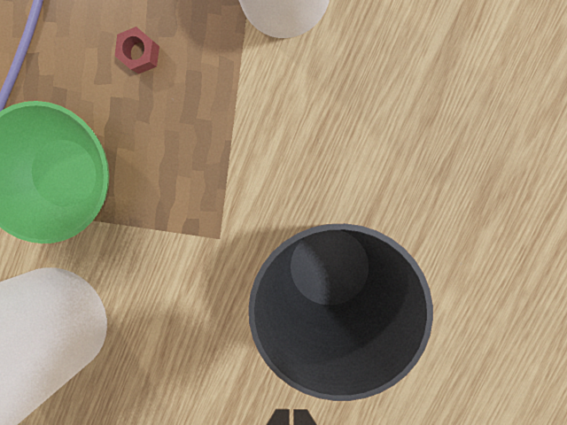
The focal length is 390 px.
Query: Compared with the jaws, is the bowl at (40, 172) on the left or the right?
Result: left
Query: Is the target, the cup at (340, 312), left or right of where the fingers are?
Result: right
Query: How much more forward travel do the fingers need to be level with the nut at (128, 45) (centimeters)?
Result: 21.9 cm
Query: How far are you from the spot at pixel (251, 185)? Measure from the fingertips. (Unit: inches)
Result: 7.9 in
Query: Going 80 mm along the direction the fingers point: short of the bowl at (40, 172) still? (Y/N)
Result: Y
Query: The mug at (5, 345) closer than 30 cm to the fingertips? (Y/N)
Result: Y
